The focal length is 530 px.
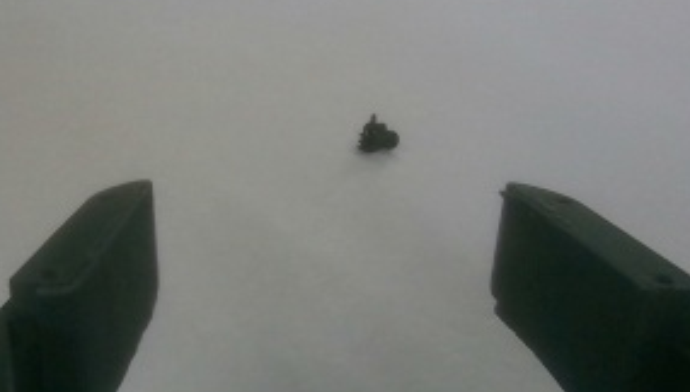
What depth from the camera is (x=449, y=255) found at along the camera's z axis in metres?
0.200

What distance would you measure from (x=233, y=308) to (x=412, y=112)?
0.398 ft

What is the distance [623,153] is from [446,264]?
0.103 metres

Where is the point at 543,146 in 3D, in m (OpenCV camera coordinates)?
(0.085, -0.022, 0.239)

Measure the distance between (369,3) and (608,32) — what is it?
0.128 metres

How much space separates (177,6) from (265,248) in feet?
0.520

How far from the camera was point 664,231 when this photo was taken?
0.718 ft

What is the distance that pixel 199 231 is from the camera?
192 millimetres

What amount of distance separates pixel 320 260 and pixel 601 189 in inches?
4.75

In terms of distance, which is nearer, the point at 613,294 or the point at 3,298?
the point at 613,294

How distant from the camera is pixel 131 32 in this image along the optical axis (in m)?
0.256

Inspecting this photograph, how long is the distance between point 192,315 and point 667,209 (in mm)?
189

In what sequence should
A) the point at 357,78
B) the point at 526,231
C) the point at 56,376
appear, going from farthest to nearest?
the point at 357,78, the point at 526,231, the point at 56,376

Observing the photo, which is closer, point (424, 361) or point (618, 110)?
point (424, 361)

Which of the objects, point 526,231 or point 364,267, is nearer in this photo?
point 526,231

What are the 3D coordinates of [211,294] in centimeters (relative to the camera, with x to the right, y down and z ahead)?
(-4.6, 3.4, 17.9)

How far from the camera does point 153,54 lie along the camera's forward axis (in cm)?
24.8

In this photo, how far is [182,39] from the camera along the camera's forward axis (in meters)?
0.256

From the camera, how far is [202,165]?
210mm

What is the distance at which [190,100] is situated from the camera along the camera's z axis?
23.2 centimetres

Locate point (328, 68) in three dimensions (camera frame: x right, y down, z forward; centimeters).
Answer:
(-0.9, -6.2, 25.4)

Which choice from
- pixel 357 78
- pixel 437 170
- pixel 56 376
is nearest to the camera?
pixel 56 376

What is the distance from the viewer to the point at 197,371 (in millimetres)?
163
